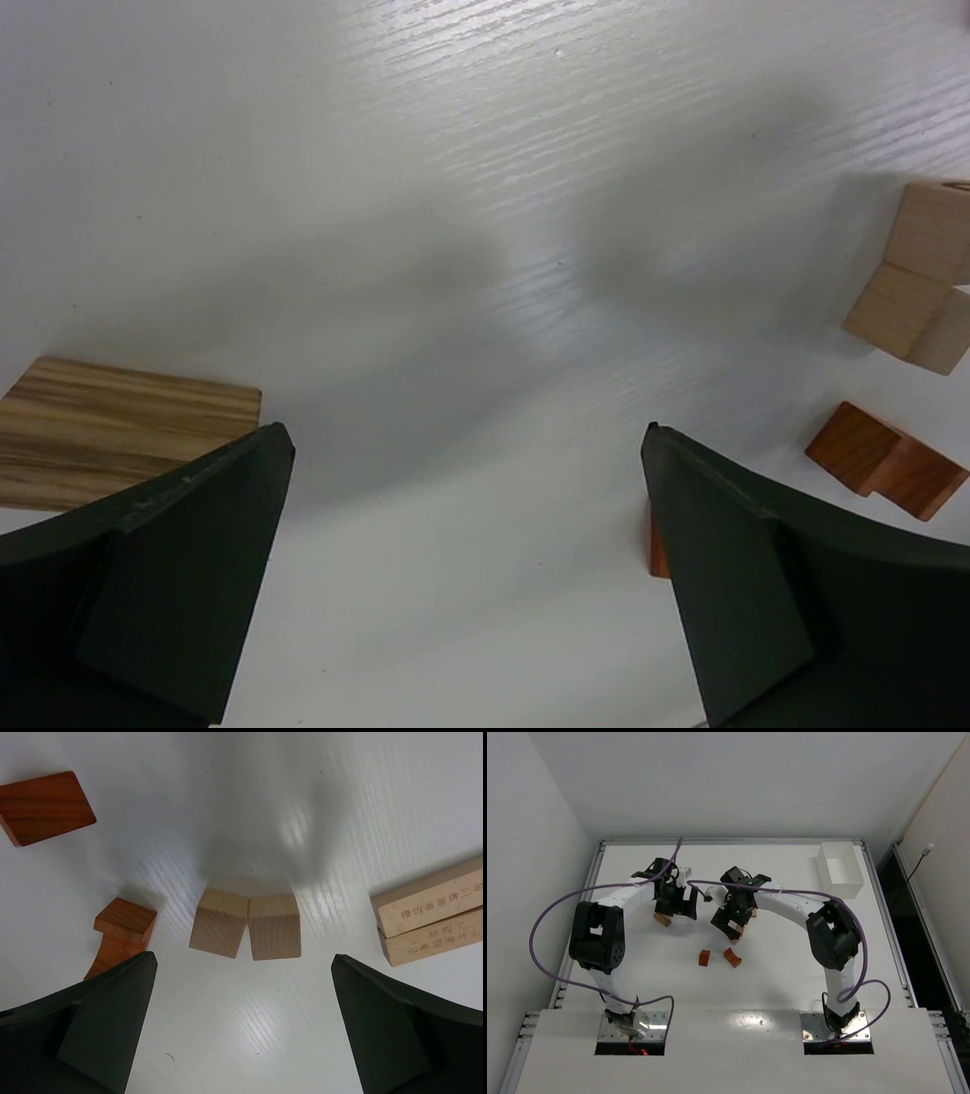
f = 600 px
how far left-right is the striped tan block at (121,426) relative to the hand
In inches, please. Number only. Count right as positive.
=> -3.4
